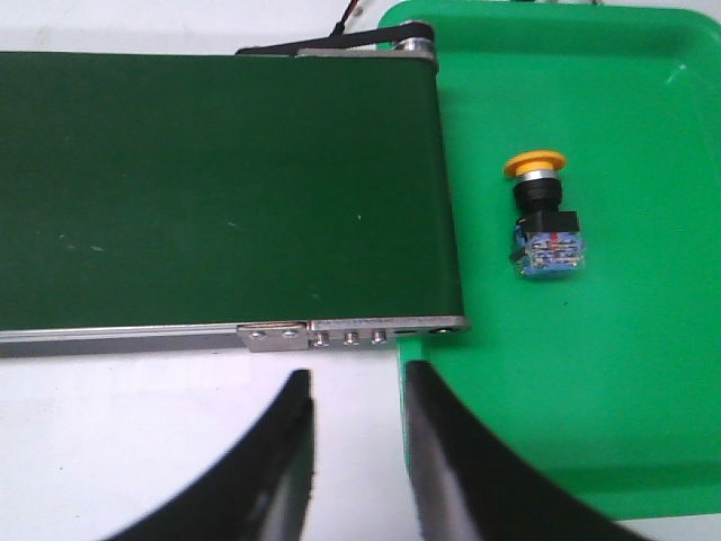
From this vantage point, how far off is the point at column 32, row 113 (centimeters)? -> 27.7 cm.
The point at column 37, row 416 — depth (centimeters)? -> 30.2 cm.
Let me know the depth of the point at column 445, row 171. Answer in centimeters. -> 29.5 cm.
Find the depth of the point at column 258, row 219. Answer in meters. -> 0.274 m.
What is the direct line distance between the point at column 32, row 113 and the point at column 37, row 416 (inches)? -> 6.3 in.
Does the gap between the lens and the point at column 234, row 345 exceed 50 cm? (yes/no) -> No.
